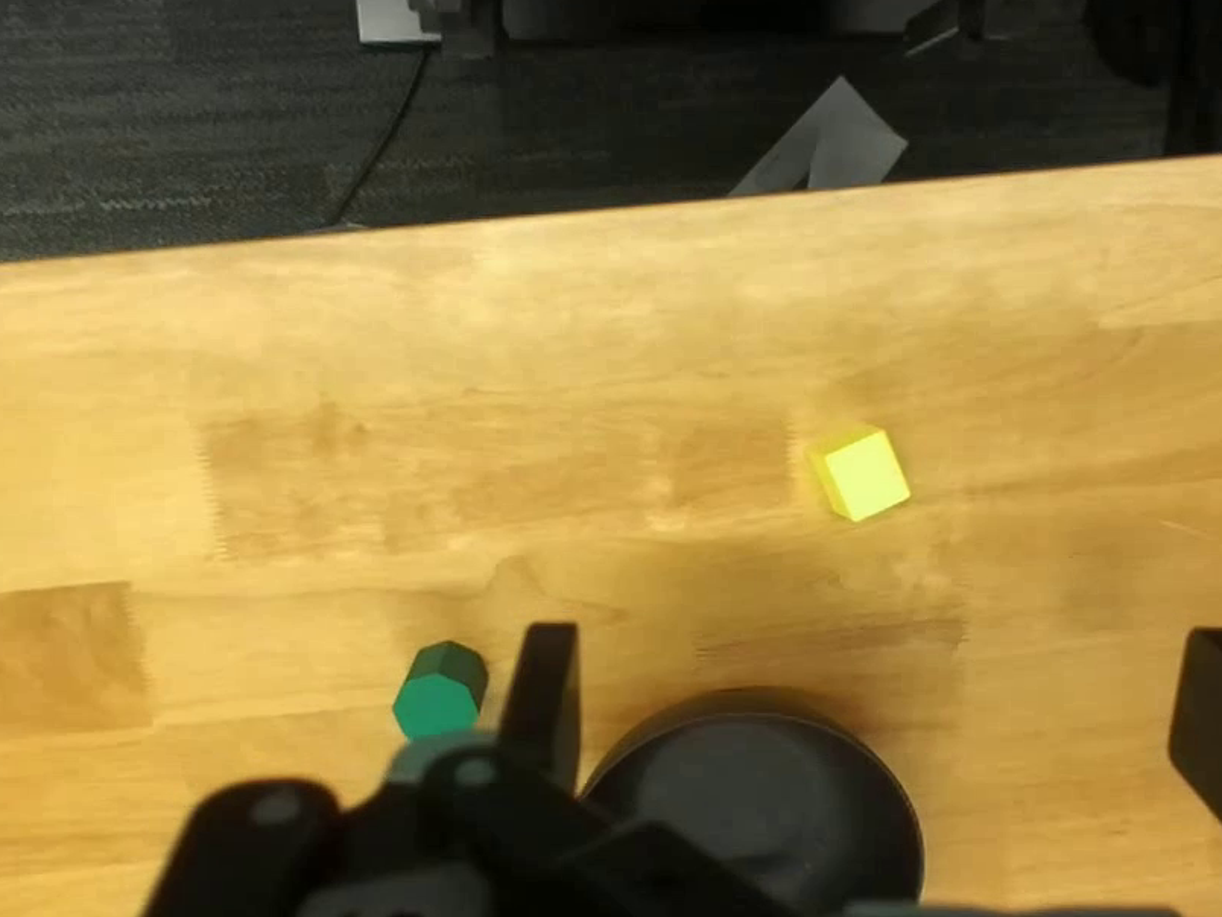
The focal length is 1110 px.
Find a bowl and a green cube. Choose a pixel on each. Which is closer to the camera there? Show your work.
Bowl: pixel (781, 803), depth ≈ 57.6 cm
Green cube: pixel (440, 692), depth ≈ 51.3 cm
Comparison: 51.3 < 57.6
Closer to the camera: green cube
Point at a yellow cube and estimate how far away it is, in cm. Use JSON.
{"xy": [865, 475], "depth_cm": 50.2}
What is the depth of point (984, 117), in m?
1.27
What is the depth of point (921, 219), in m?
0.49
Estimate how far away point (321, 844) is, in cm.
10.3
